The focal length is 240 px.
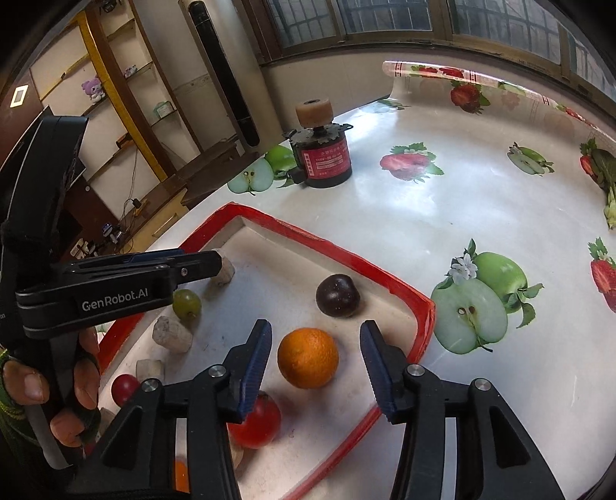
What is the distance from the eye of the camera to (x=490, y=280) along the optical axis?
138 millimetres

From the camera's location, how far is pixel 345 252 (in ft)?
0.480

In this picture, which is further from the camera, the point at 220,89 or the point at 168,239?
the point at 220,89

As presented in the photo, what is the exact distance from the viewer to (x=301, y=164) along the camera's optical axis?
9.12 inches

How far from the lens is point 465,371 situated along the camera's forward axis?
0.111 m

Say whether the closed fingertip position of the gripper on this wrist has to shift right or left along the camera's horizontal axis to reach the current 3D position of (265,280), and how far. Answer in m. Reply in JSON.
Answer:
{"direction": "left", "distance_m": 0.040}

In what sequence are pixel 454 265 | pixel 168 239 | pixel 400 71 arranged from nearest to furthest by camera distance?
pixel 454 265, pixel 168 239, pixel 400 71

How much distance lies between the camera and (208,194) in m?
0.944

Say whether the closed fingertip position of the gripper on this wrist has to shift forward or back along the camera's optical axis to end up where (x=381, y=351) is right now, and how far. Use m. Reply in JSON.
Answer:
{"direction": "back", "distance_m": 0.039}

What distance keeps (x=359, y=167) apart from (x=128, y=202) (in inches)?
79.92

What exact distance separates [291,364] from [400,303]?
7.5 cm

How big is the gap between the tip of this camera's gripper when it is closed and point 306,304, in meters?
0.037

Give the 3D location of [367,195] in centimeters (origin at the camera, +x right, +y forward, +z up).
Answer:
(5.2, 22.1, 6.7)

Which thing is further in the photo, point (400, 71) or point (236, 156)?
point (236, 156)

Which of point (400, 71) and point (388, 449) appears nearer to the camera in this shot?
point (388, 449)

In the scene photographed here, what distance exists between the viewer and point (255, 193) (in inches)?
10.34

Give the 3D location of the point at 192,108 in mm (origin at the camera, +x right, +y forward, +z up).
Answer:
(-996, 1431, 1281)

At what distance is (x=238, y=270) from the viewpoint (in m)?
0.200

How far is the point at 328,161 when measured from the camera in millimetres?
219

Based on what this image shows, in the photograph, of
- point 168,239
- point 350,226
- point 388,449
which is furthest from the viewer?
point 168,239

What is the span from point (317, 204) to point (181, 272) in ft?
0.485

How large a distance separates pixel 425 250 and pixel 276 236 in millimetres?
122

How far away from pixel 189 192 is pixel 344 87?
1123 millimetres

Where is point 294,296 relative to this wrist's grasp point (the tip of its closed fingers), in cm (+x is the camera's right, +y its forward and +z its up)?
(-1.6, 4.1, 1.3)

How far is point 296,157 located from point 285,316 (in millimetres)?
163

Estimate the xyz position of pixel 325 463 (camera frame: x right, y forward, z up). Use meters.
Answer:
(0.006, 0.089, -0.101)

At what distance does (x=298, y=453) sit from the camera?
10.6 cm
